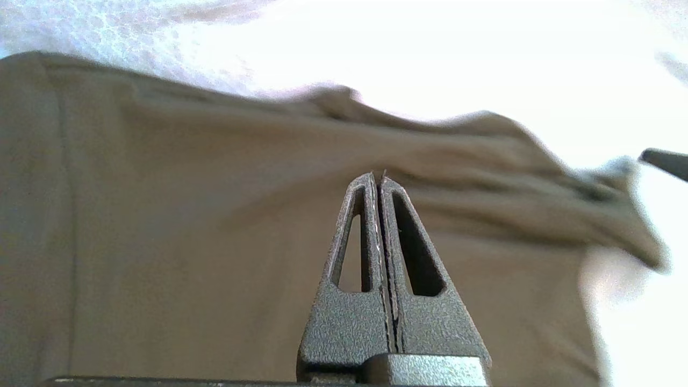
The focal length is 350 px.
How far apart are the garment at (188, 242) and point (317, 160) in real space, point to point?
A. 11.0 cm
B. 5.2 cm
C. 1.2 cm
D. 2.5 cm
=> A. 11.0 cm
Depth-wise, point (532, 226) or point (176, 332): which comes first?
A. point (532, 226)
B. point (176, 332)
=> B. point (176, 332)
the camera and the garment at (188, 242) less than 50 cm apart?
A. Yes
B. No
=> A. Yes
